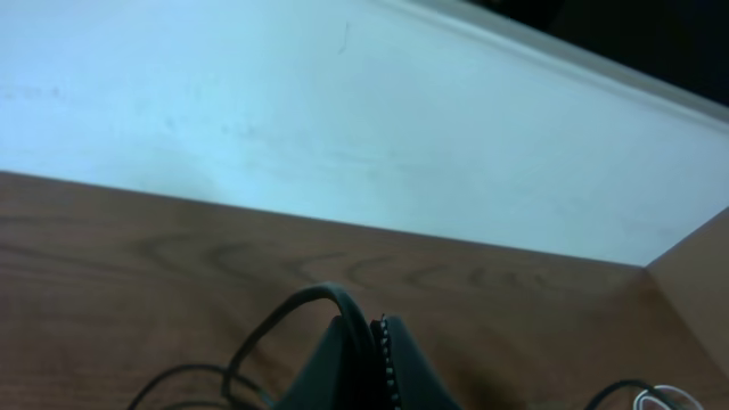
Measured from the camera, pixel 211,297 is 47.8 cm away.
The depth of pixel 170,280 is 47.4 cm.
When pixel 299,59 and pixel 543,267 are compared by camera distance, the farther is pixel 543,267.
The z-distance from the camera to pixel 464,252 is 72.5 cm.
